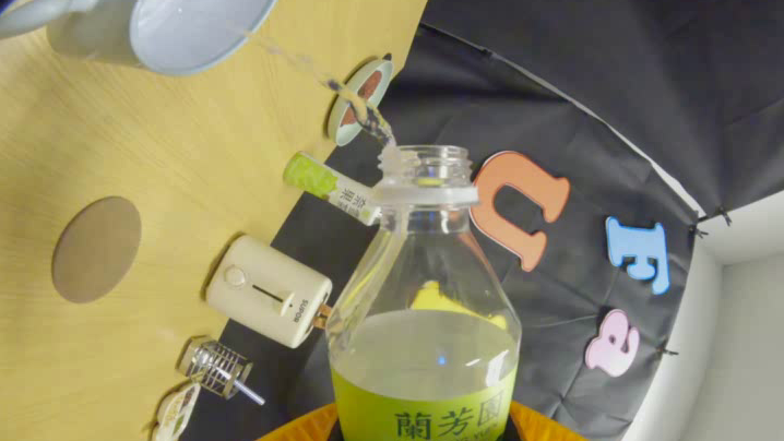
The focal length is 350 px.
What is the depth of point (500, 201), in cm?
91.6
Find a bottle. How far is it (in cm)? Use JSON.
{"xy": [425, 324], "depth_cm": 9.8}
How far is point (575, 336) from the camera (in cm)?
97.5
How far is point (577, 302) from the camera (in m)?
0.979
